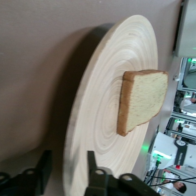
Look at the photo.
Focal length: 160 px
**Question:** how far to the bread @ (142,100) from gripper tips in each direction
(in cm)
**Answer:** 12.0 centimetres right, 5.2 centimetres up, 11.5 centimetres forward

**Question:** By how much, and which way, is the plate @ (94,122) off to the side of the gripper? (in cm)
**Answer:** 2.9 centimetres right

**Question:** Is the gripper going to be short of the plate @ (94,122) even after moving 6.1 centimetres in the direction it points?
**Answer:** no

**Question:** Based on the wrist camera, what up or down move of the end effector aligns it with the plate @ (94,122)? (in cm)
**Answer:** 3.0 centimetres up

